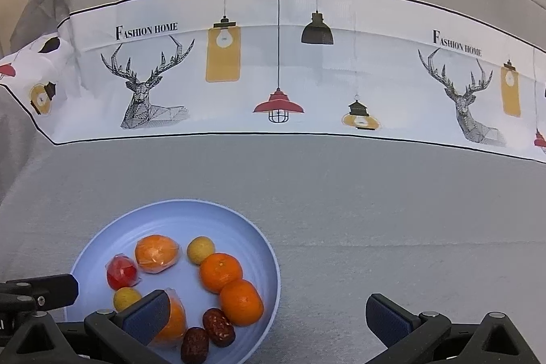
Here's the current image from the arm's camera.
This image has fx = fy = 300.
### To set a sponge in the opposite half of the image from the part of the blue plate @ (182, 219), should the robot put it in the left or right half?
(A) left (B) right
(B)

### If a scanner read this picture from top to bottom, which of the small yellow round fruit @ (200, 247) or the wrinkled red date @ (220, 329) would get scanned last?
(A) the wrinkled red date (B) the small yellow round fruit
(A)

